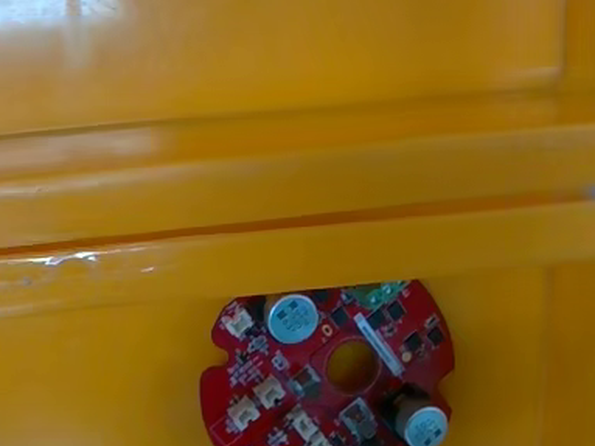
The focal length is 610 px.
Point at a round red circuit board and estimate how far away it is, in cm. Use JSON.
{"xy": [327, 395], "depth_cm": 21.0}
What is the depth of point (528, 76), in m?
0.199
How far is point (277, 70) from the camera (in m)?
0.189
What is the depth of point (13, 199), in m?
0.130
